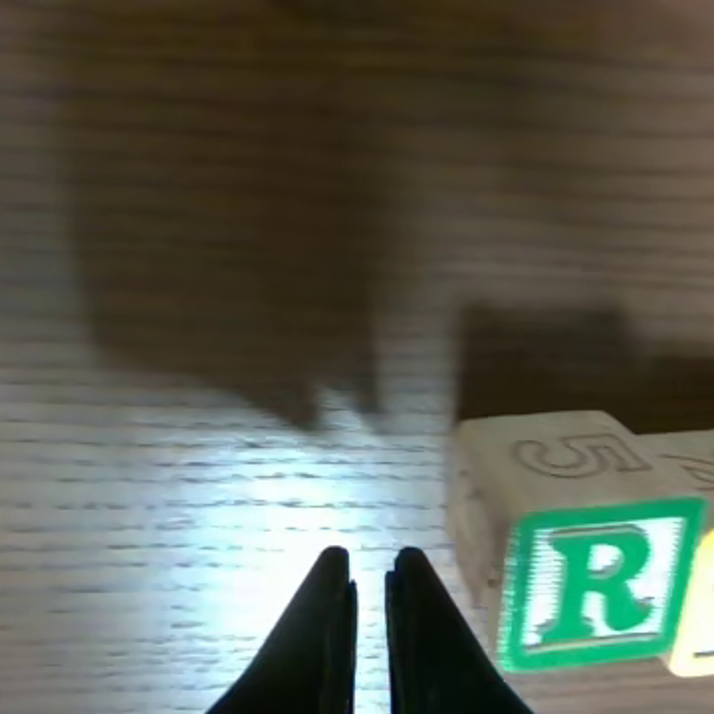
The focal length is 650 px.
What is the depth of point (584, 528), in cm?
9.2
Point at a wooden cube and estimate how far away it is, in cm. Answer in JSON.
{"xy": [574, 514], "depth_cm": 9.1}
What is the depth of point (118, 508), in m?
0.112
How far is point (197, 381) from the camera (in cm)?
10.6
